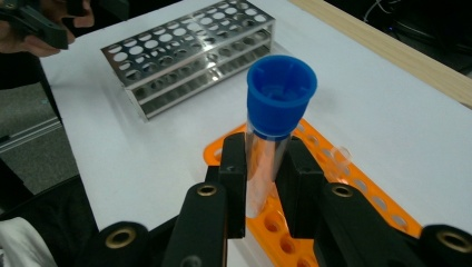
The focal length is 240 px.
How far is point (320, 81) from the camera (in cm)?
39.2
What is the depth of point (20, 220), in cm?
37.5
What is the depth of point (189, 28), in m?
0.37
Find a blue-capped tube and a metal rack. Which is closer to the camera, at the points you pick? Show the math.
Blue-capped tube: pixel (281, 76), depth ≈ 5.4 cm
Metal rack: pixel (180, 57), depth ≈ 33.1 cm
Comparison: 5.4 < 33.1
Closer: blue-capped tube
